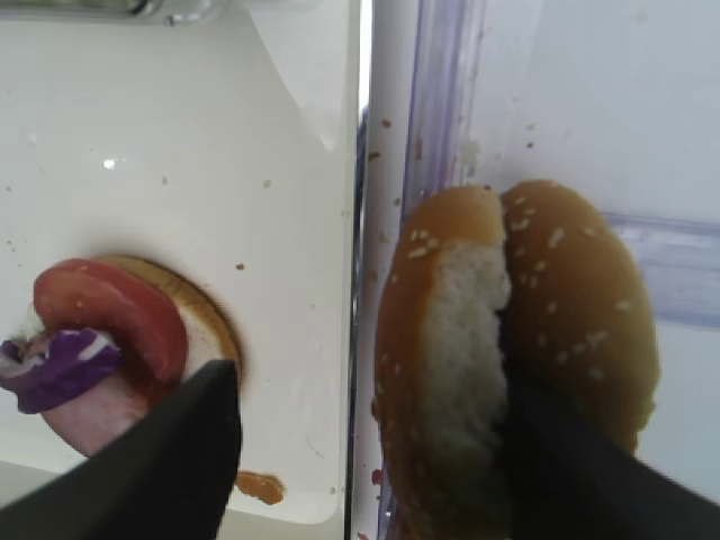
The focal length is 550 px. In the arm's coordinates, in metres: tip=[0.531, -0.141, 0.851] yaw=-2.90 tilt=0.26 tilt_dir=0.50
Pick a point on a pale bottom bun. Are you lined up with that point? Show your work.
Pale bottom bun: at (441, 398)
Going straight down, the gripper lands at: (418, 255)
Gap right in the picture ≈ 0.018 m
Gap up in the picture ≈ 0.017 m (as if seen from straight overhead; perspective puts the point's pixel below the landing spot)
Picture right, in the arm's axes = (cos(yaw), sin(yaw)) = (cos(-2.90), sin(-2.90)) = (-0.971, -0.239)
Picture up, in the arm's axes = (-sin(yaw), cos(yaw)) = (0.239, -0.971)
Move = gap right * picture right + gap up * picture up = 0.018 * (-0.971, -0.239) + 0.017 * (0.239, -0.971) = (-0.013, -0.021) m
New position = tip + move = (0.531, -0.141) + (-0.013, -0.021) = (0.518, -0.162) m
Length of the move = sqrt((-0.013)^2 + (-0.021)^2) = 0.025 m
Lined up (within 0.02 m)? 0.025 >= 0.02, so no
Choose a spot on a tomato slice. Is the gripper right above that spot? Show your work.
Tomato slice: at (81, 293)
Going straight down, the gripper lands at: (418, 255)
Gap right in the picture ≈ -0.112 m
Gap up in the picture ≈ -0.015 m
Picture right, in the arm's axes = (cos(yaw), sin(yaw)) = (cos(-2.90), sin(-2.90)) = (-0.971, -0.239)
Picture up, in the arm's axes = (-sin(yaw), cos(yaw)) = (0.239, -0.971)
Move = gap right * picture right + gap up * picture up = -0.112 * (-0.971, -0.239) + (-0.015) * (0.239, -0.971) = (0.105, 0.041) m
New position = tip + move = (0.531, -0.141) + (0.105, 0.041) = (0.636, -0.100) m
Length of the move = sqrt(0.105^2 + 0.041^2) = 0.113 m
Lined up (within 0.02 m)? 0.113 >= 0.02, so no
